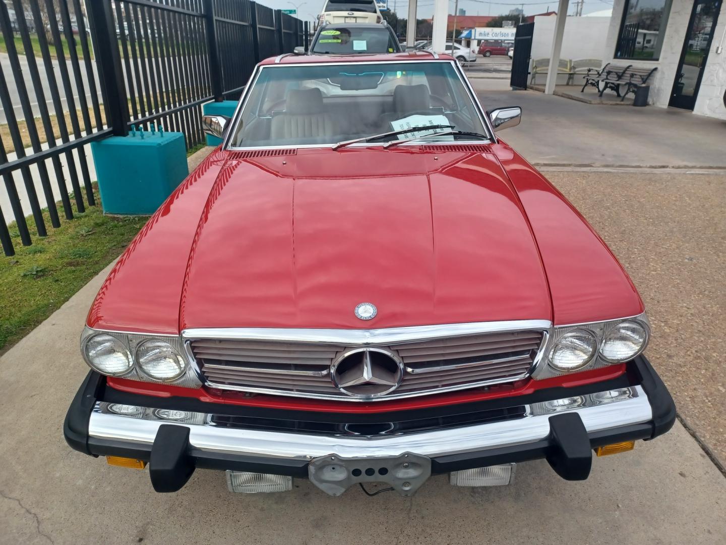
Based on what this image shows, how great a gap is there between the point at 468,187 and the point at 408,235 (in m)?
0.56

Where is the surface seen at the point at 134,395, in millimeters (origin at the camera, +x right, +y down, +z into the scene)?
(-825, 443, 1861)

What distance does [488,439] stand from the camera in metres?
1.72

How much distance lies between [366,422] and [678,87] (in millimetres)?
14262

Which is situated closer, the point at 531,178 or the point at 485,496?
the point at 485,496

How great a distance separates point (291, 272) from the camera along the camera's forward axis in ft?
6.08

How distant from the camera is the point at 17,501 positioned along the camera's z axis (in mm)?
2189

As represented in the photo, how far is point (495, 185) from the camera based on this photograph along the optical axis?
2465 millimetres

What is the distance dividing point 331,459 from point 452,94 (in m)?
2.54

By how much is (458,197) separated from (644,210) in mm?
4194

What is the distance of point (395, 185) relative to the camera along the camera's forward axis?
239cm

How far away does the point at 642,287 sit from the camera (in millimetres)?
3891

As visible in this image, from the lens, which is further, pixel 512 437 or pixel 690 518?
pixel 690 518

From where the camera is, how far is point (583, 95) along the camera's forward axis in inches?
616

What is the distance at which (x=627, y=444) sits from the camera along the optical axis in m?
1.86

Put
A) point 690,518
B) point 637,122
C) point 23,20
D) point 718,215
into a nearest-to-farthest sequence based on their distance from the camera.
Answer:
point 690,518 < point 23,20 < point 718,215 < point 637,122

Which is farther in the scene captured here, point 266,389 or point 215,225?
point 215,225

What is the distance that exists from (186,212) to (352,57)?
70.5 inches

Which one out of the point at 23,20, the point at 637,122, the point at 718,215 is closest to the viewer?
the point at 23,20

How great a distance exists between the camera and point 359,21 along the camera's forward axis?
47.8ft

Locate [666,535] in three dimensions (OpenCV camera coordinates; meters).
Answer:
(1.19, 1.03, 2.03)

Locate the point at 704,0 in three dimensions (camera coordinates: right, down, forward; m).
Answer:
(7.61, -6.06, 11.49)

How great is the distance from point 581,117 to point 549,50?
58.2 feet
